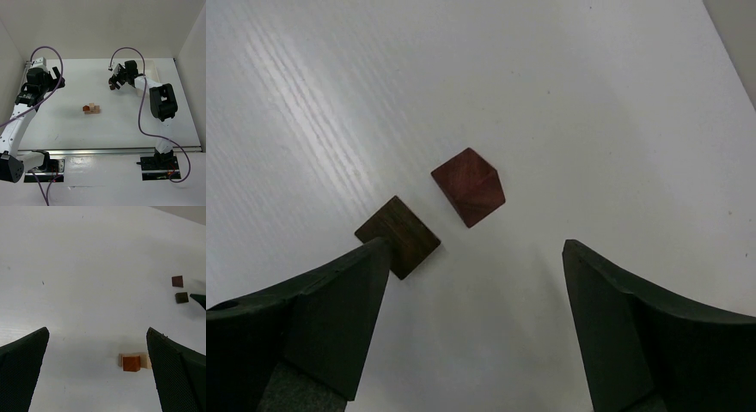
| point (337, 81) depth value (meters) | 0.188 |
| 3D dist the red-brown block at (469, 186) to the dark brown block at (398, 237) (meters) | 0.047 |
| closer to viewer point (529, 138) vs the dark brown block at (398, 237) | dark brown block at (398, 237) |
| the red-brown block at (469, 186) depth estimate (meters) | 0.190 |
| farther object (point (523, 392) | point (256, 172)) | point (523, 392) |
